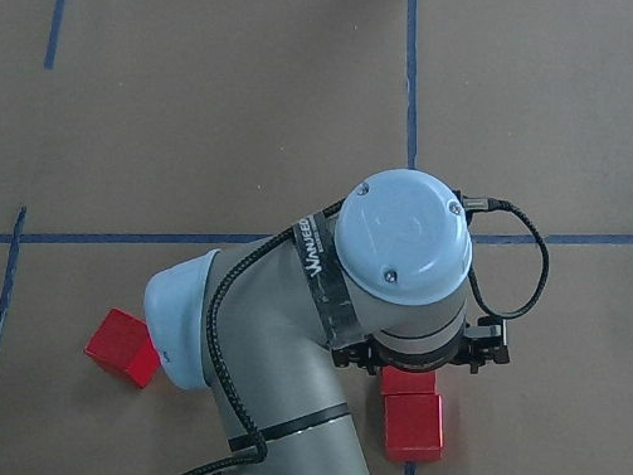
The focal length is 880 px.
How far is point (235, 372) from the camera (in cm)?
50.7
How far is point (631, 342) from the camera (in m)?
0.86
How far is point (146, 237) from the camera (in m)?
0.90
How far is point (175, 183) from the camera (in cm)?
92.4
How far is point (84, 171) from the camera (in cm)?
92.4
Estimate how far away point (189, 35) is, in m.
0.98
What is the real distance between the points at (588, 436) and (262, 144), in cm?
45.7
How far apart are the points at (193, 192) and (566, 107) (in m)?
0.41
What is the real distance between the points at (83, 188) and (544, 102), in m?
0.50
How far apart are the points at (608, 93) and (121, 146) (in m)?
0.53
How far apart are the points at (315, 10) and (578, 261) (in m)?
0.42
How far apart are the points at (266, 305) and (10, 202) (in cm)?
53.8
